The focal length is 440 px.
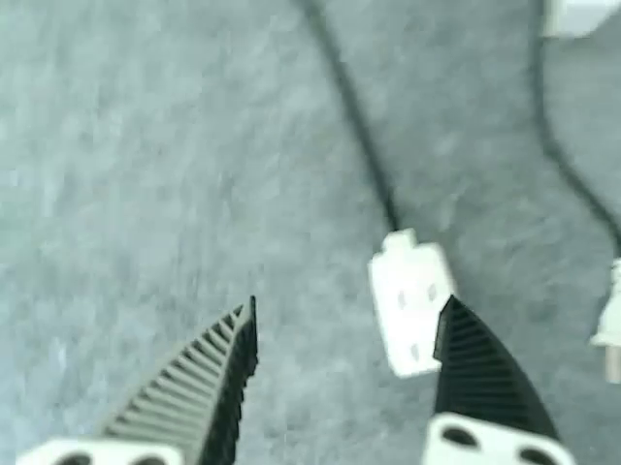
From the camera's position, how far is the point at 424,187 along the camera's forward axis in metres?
0.188

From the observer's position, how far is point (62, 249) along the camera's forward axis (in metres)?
0.197

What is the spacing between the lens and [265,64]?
19.0 centimetres

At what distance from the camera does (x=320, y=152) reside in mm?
190

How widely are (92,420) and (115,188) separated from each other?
0.106 m

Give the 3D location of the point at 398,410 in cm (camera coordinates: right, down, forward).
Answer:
(4.0, 7.8, 19.2)

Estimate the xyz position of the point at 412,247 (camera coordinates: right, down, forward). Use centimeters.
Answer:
(4.5, 0.6, 18.8)

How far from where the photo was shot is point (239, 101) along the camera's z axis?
0.626ft

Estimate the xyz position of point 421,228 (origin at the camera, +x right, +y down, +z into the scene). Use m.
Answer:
(0.049, -0.002, 0.189)

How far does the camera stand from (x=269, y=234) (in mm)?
192

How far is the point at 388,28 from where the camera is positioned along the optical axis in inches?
7.39

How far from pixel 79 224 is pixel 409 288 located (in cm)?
14.6

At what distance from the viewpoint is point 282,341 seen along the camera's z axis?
19.3 cm

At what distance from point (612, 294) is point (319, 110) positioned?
0.148 metres

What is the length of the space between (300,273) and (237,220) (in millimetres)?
36

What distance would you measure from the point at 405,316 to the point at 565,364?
0.077m

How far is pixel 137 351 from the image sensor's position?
0.197 meters
